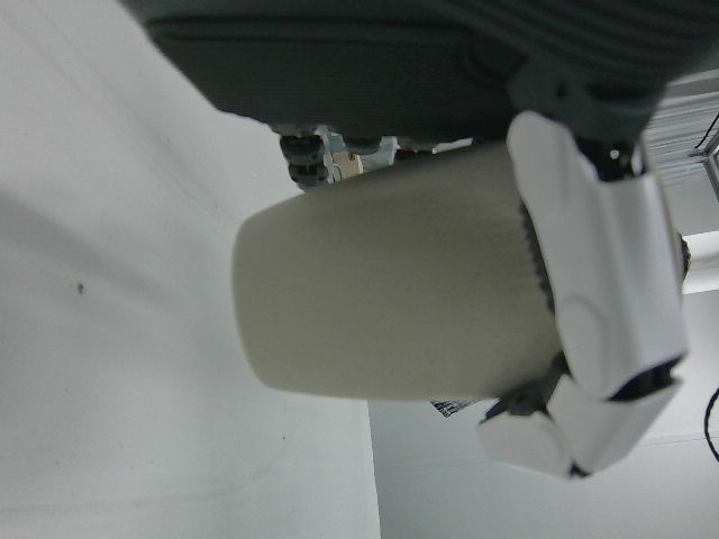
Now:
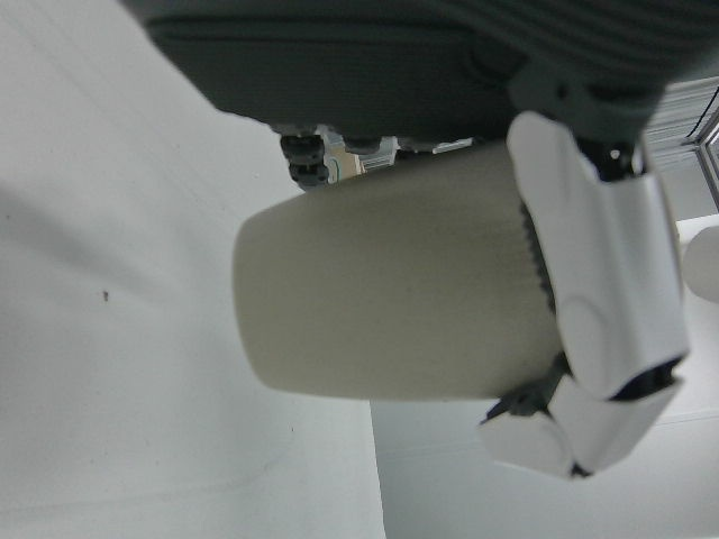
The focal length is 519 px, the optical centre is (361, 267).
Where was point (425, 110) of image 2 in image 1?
on the gripper
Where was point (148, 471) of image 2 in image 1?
[121, 474]
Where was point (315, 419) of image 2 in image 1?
[308, 427]
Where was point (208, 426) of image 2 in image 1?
[190, 429]
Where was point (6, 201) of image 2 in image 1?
out of view
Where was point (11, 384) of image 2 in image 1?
out of view
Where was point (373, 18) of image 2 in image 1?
on the gripper
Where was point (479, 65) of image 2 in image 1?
on the gripper
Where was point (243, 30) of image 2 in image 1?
on the gripper
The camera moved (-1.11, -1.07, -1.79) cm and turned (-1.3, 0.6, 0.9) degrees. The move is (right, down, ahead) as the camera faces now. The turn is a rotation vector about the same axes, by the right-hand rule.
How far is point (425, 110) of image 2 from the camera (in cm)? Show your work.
In image 1: it moves with the camera, so can't triangulate
Depth ≈ 9.4 cm
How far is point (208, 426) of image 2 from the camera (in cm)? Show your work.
In image 1: (190, 429)
Lens distortion: small
Corrected for the turn = (190, 429) rotated by (1.3, -0.6, -0.9) degrees = (188, 419)
Shift in x = 188 - 208 = -20 px
Pixels from centre = 188 - 361 = -173 px
Depth = (focal length * move right - pixels from centre * move ahead) / shift = (519 * (-1.11) - (-173) * (-1.79)) / (-20) = (-576.09 - 309.67) / (-20) = -885.76 / (-20) = 44.3 cm
